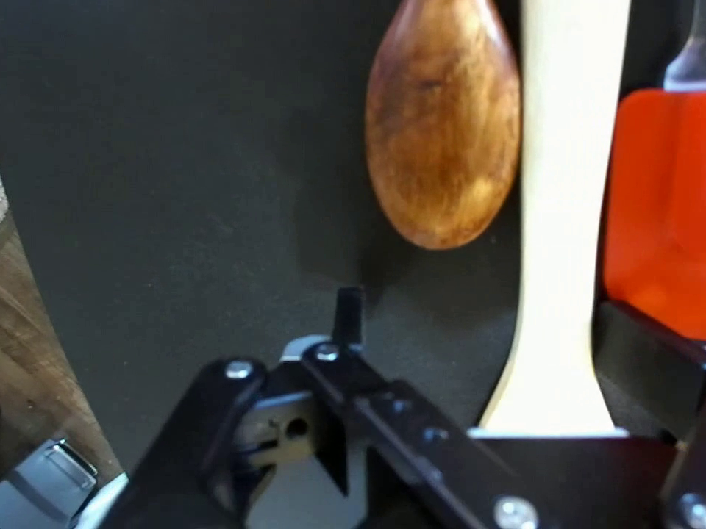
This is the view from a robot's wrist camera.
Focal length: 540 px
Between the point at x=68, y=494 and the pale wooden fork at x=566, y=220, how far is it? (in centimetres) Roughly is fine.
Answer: 170 centimetres
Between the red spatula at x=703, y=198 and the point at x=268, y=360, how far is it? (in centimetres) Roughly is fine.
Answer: 14 centimetres
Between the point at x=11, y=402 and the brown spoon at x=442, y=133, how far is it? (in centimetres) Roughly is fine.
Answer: 170 centimetres
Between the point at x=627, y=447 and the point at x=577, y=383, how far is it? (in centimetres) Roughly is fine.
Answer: 7 centimetres
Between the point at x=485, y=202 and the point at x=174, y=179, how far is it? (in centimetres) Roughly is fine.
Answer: 10 centimetres
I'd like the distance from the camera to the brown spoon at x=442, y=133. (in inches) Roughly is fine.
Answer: 5 inches
